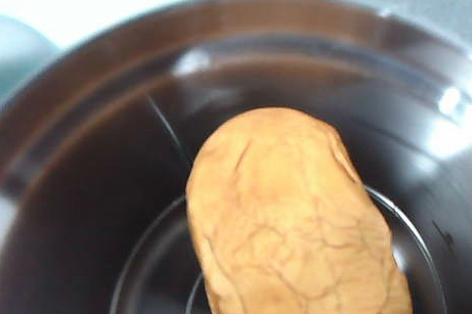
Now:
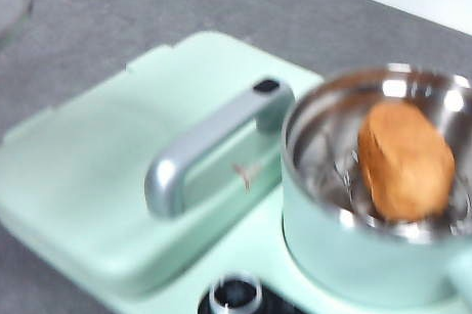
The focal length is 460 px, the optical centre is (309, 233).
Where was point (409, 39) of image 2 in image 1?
out of view
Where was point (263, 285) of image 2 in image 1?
out of view
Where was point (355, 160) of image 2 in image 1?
hidden
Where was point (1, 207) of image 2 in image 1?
out of view
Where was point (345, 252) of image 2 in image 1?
out of view
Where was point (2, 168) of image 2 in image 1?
out of view
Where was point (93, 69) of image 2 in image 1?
out of view
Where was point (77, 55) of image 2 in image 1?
out of view
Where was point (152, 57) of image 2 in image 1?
out of view
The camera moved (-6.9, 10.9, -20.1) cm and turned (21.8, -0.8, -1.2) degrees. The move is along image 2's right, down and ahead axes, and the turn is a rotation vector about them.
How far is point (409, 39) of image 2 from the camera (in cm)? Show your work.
Same point in image 1: out of view, so can't triangulate
Depth by eye ≈ 62.9 cm
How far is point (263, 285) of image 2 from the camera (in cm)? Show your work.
Same point in image 1: out of view, so can't triangulate
Depth by eye ≈ 31.4 cm
